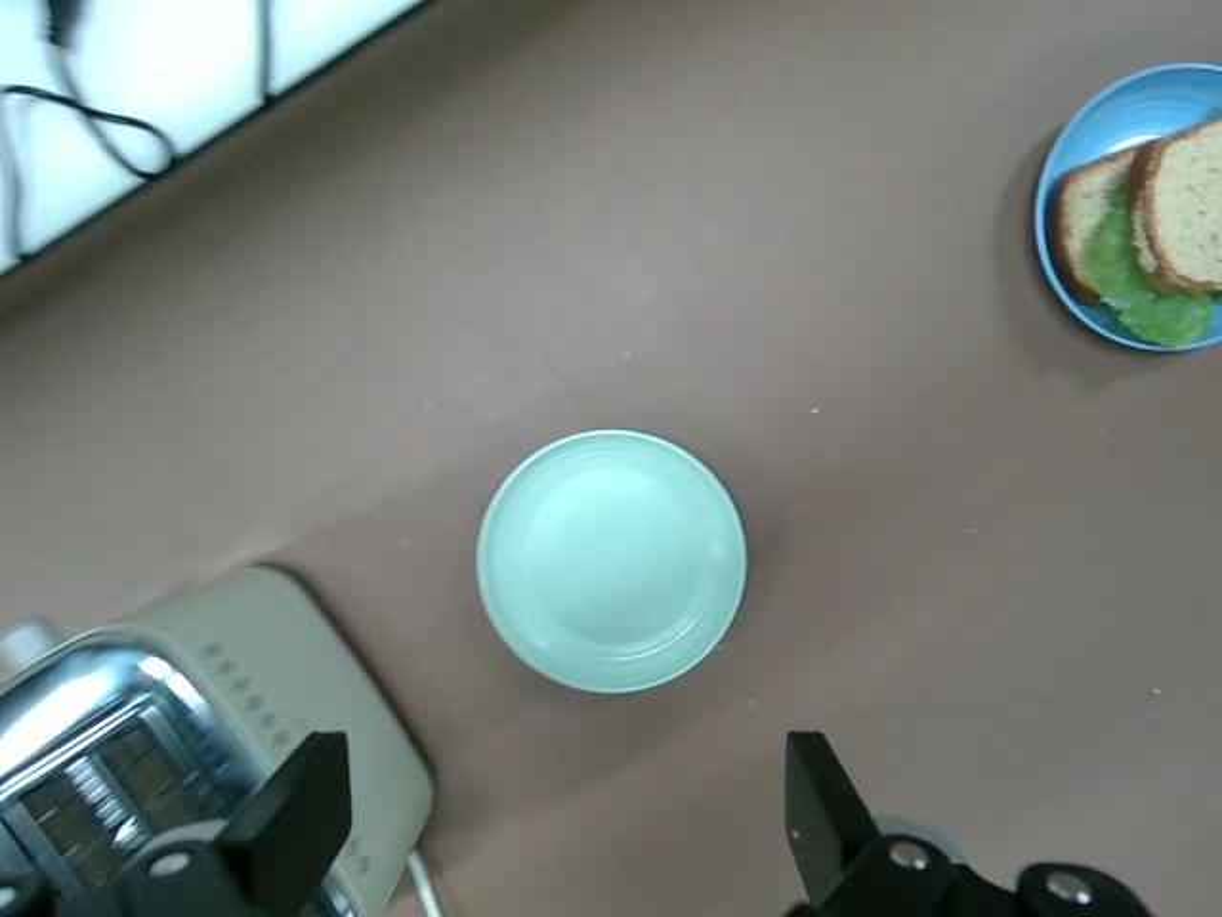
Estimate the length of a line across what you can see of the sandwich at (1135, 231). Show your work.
Actual span: about 12.3 cm
Opposite edges: (1135, 148), (1135, 333)
Span in the image = 333 - 148 = 185 px
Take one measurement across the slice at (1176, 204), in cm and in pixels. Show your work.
Actual span: about 9.9 cm
Opposite edges: (1176, 134), (1176, 291)
Span in the image = 291 - 134 = 157 px
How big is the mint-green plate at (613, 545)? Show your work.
Actual span: about 19.9 cm
Opposite edges: (478, 561), (745, 561)
Span in the image = 745 - 478 = 267 px
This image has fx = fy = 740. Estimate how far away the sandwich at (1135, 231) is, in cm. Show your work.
Distance = focal length * actual span / span in the image = 740 * 12.3 / 185 = 49.2 cm
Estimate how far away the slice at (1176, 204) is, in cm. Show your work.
Distance = focal length * actual span / span in the image = 740 * 9.9 / 157 = 46.7 cm
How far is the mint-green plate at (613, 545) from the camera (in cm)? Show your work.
Distance = focal length * actual span / span in the image = 740 * 19.9 / 267 = 55.2 cm
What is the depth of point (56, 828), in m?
0.409
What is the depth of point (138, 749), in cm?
40.8
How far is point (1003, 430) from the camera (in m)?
0.562
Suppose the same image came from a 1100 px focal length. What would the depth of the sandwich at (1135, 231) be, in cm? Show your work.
Distance = focal length * actual span / span in the image = 1100 * 12.3 / 185 = 73.1 cm
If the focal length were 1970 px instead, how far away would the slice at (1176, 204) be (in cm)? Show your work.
Distance = focal length * actual span / span in the image = 1970 * 9.9 / 157 = 124.2 cm
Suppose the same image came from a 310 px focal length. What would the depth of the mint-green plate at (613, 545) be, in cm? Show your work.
Distance = focal length * actual span / span in the image = 310 * 19.9 / 267 = 23.1 cm
